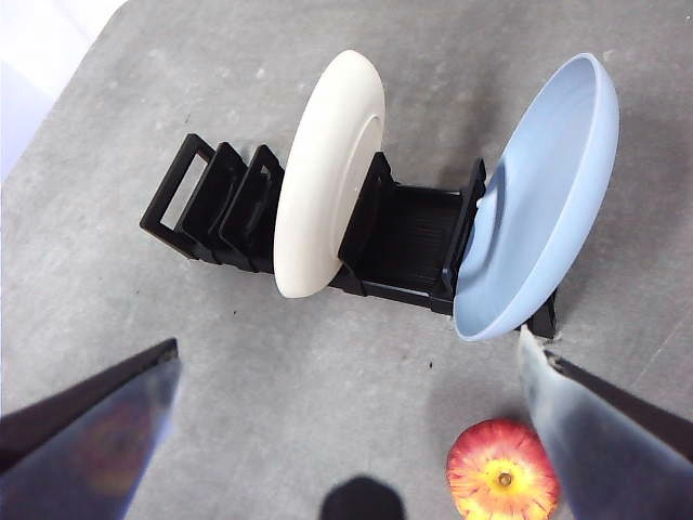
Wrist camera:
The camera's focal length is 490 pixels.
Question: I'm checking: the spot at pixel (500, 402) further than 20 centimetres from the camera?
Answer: Yes

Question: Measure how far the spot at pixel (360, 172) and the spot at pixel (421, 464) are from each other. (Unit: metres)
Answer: Looks like 0.230 metres.

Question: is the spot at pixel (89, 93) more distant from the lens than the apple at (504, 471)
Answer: Yes

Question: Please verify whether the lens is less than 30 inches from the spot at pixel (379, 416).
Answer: Yes

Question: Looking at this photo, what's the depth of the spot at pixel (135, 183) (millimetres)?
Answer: 666 millimetres.

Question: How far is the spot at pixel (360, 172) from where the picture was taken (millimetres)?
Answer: It's about 378 millimetres away.

